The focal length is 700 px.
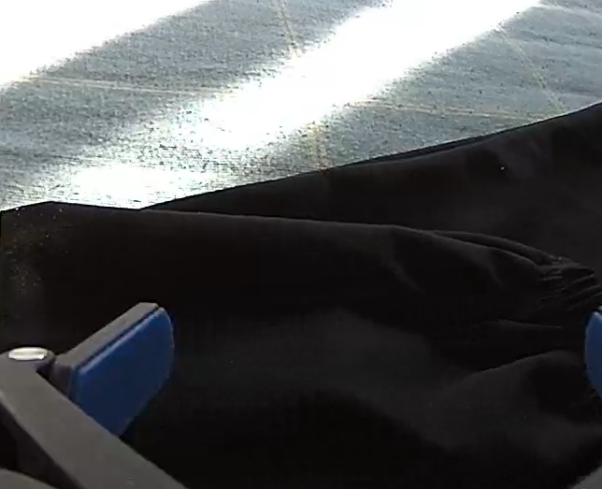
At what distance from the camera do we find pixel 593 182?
33.5 cm

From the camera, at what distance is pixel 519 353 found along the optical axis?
0.780ft

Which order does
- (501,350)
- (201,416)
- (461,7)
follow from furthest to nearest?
(461,7), (501,350), (201,416)

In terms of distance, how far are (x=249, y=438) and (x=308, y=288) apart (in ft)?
0.196

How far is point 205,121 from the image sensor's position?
31.4 cm

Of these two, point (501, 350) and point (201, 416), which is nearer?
point (201, 416)

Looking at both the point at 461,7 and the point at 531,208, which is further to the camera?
the point at 461,7

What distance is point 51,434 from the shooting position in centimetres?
7.6

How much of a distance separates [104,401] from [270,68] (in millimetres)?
267

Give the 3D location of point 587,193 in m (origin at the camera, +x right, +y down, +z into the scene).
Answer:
(0.143, -0.024, 0.329)

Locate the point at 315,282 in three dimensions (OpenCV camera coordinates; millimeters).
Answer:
(5, 13, 240)

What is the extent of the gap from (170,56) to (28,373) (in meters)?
0.277

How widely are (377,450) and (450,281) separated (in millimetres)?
77

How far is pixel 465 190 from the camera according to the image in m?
0.306

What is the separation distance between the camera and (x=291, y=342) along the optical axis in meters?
0.228

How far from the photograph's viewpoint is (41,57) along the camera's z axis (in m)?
0.321

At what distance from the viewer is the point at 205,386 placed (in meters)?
0.210

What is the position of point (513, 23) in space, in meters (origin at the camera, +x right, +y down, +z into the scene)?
(0.151, -0.157, 0.465)

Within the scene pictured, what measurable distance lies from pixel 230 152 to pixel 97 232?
0.090 m

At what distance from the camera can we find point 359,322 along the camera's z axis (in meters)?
0.238

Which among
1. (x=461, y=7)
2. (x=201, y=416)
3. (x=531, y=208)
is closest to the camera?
(x=201, y=416)

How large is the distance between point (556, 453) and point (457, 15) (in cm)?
33.4
